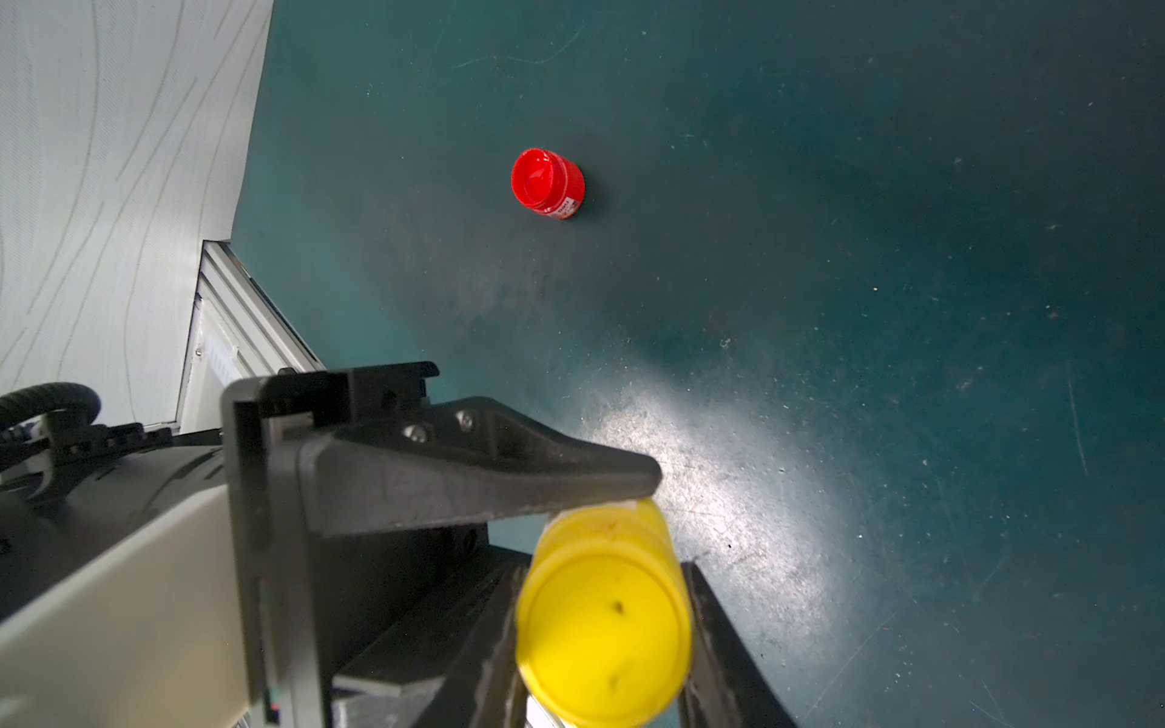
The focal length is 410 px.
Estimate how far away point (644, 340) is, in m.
0.25
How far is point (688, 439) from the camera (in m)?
0.24
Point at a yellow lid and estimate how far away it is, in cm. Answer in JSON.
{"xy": [602, 629], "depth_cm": 7.6}
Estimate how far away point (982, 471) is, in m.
0.18
